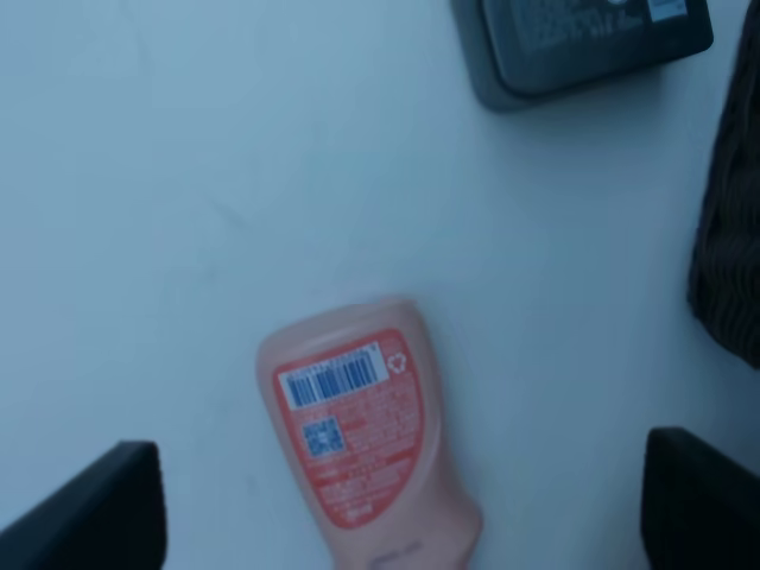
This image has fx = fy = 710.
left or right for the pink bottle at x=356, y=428 left
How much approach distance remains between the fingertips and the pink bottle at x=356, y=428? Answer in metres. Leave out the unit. 0.082
